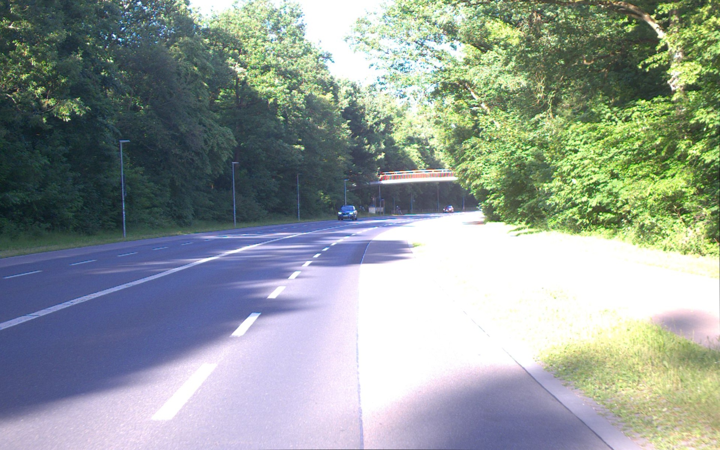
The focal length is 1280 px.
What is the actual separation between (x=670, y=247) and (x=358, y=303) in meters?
18.5

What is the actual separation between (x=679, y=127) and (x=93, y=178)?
41341 millimetres

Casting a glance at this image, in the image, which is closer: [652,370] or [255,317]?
[652,370]

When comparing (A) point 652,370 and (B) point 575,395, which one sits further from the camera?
(A) point 652,370

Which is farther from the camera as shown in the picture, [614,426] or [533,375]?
[533,375]

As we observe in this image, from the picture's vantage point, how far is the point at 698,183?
117 ft

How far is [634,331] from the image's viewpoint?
14.4 meters

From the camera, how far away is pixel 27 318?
17341 mm

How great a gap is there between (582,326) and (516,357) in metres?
2.62

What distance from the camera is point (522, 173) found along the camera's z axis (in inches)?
2643

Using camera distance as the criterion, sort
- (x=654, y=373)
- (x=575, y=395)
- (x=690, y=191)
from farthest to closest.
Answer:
1. (x=690, y=191)
2. (x=654, y=373)
3. (x=575, y=395)

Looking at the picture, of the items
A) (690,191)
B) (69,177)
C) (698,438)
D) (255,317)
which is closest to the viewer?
(698,438)

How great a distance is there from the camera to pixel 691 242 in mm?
34080

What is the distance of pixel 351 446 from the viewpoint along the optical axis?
8189 millimetres

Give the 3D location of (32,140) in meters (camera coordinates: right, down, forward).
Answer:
(-15.78, -3.86, 62.37)

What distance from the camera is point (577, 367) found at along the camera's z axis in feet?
40.8

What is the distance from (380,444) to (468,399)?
90.9 inches

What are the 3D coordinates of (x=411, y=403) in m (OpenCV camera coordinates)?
(0.43, 1.44, 10.18)

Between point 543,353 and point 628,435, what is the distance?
4681mm

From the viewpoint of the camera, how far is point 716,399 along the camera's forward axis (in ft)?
31.8

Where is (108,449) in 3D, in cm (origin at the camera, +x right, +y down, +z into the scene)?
(-160, 146, 824)

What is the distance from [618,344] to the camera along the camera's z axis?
44.3ft

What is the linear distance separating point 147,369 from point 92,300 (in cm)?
882
